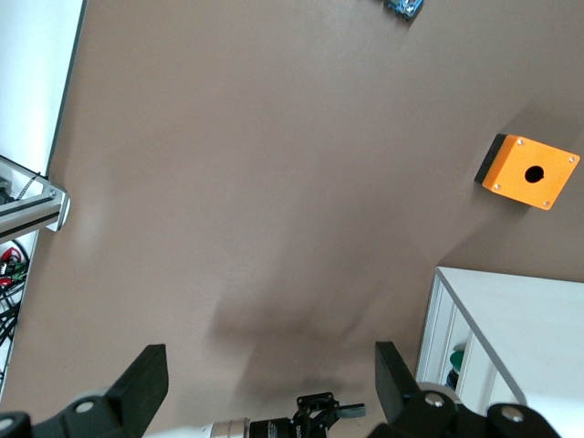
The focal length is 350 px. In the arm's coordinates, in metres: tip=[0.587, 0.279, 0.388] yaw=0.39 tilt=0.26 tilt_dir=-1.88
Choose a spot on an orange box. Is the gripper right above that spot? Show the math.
Orange box: at (526, 171)
Spot straight below the gripper: (327, 181)
Gap right in the picture ≈ 0.247 m
Gap up in the picture ≈ 0.030 m
Picture right, in the arm's axes = (cos(yaw), sin(yaw)) = (cos(0.39), sin(0.39)) = (0.925, 0.380)
Picture up, in the arm's axes = (-sin(yaw), cos(yaw)) = (-0.380, 0.925)
Move = gap right × picture right + gap up × picture up = 0.247 × (0.925, 0.380) + 0.030 × (-0.380, 0.925) = (0.217, 0.122) m
Target = tip + move = (0.587, 0.279) + (0.217, 0.122) = (0.804, 0.401) m
Length of the move = √(0.217² + 0.122²) = 0.249 m
Lined up (within 0.02 m)? 0.249 ≥ 0.02, so no
